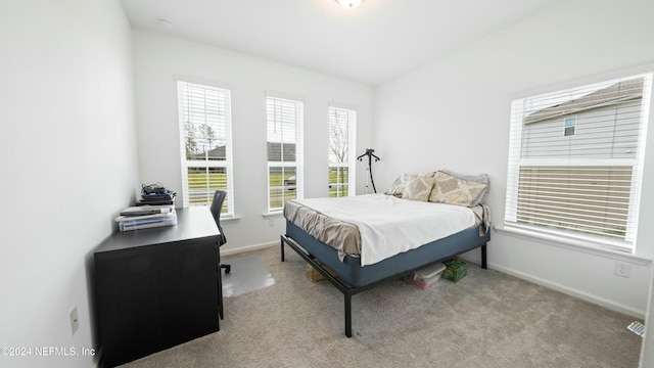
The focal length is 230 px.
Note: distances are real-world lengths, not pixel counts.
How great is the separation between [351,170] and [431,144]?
1.53 meters

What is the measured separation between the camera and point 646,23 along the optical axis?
1.82 metres

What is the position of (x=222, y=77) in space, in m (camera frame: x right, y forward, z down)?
(-1.42, 3.07, -1.44)

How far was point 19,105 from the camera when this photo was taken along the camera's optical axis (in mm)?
856

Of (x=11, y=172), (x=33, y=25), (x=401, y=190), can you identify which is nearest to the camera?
(x=11, y=172)

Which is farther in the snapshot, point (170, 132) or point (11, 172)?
point (170, 132)

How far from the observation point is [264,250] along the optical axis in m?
3.31

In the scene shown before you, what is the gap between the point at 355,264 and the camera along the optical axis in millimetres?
1654

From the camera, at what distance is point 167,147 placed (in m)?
2.83

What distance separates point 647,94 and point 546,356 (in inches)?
87.7

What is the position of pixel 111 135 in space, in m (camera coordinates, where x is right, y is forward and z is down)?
(-1.73, 1.83, -0.39)

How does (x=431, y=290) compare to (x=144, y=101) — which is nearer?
(x=431, y=290)

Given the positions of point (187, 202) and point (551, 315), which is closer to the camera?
point (551, 315)

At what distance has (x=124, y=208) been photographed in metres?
2.05

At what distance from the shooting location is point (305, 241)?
94.6 inches

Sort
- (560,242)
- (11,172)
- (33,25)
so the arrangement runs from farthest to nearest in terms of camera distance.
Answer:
(560,242) → (33,25) → (11,172)

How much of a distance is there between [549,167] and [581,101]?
658 mm

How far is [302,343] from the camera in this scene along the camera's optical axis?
5.24 ft

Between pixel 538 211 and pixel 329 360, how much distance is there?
2652mm

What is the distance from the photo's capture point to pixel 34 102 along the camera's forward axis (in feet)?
3.08

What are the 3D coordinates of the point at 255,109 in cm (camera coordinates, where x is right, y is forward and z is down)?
(-104, 331, -108)

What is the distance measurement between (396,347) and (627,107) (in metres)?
2.79

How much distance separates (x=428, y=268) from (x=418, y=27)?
2.69 m
